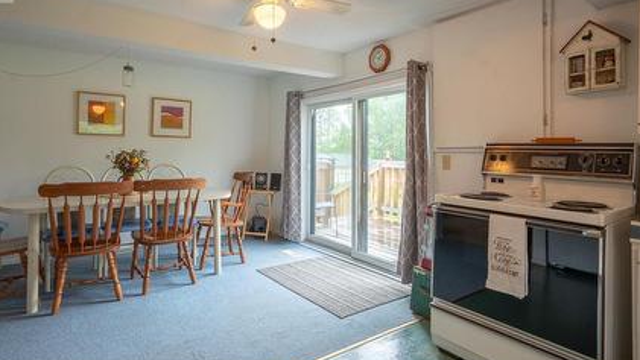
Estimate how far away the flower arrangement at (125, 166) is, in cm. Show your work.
Edge pixels: (106, 158), (148, 158)
Physical size ~ 38.0 cm
Size in the image = 148 - 106 = 42 px
Focal length ~ 350 px
Depth = focal length * physical size / size in the image = 350 * 38.0 / 42 = 316.7 cm
